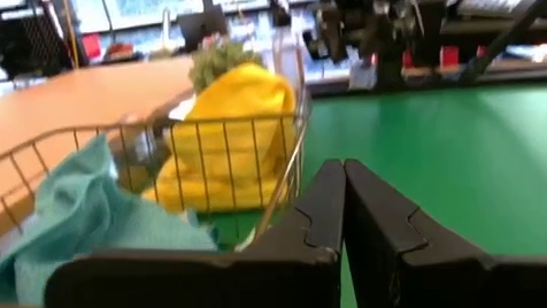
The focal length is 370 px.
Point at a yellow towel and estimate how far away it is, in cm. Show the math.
Pixel: (249, 97)
Endpoints: (201, 210), (264, 69)
Size in the image = √((264 - 201)² + (210 - 69)²) = 154 px
Real size ≈ 17.7 cm
Distance = focal length × real size / size in the image = 370 × 17.7 / 154 = 42.5 cm
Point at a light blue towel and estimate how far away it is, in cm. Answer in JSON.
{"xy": [93, 218], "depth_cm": 25.5}
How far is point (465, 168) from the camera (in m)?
0.45
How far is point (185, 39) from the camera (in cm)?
255.2
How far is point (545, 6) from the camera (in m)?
0.64
